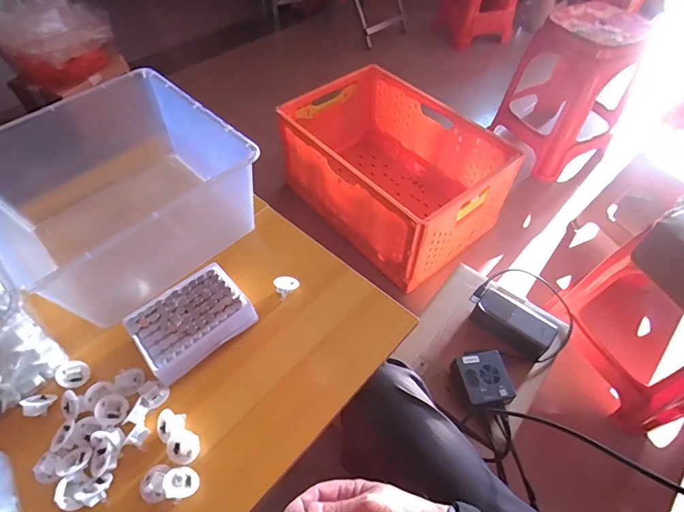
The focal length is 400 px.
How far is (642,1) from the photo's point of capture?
1.859 m

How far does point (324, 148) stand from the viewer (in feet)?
3.259

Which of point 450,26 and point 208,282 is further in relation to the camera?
point 450,26

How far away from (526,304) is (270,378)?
45.7cm

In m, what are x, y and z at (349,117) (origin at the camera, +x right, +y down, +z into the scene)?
(0.025, -0.450, 1.282)

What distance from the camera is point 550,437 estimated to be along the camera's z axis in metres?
0.893

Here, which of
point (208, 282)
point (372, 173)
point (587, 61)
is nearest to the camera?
point (208, 282)

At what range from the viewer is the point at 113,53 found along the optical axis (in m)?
1.227

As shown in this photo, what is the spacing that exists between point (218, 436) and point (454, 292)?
46.4 cm

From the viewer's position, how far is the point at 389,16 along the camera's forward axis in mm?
1742

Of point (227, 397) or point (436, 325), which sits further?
point (436, 325)

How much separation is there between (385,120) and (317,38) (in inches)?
31.90

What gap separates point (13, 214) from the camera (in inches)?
22.23

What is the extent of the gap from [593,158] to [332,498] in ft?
3.957

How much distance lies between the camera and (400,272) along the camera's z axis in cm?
104.7

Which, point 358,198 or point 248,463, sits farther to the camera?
point 358,198

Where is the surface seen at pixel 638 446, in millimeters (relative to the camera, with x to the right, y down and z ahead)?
(635, 408, 847)

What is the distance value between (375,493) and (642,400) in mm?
712

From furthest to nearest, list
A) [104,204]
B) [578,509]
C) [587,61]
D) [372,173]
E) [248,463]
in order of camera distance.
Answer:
1. [372,173]
2. [587,61]
3. [578,509]
4. [104,204]
5. [248,463]

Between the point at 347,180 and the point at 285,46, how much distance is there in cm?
118.3

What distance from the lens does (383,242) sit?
1.018 m

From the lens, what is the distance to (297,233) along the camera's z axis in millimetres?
602

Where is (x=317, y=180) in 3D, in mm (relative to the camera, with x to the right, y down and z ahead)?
(-71, -216, 1125)
